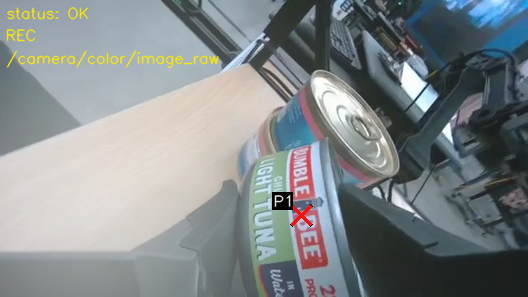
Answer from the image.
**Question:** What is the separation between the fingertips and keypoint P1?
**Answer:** approx 2.4 cm

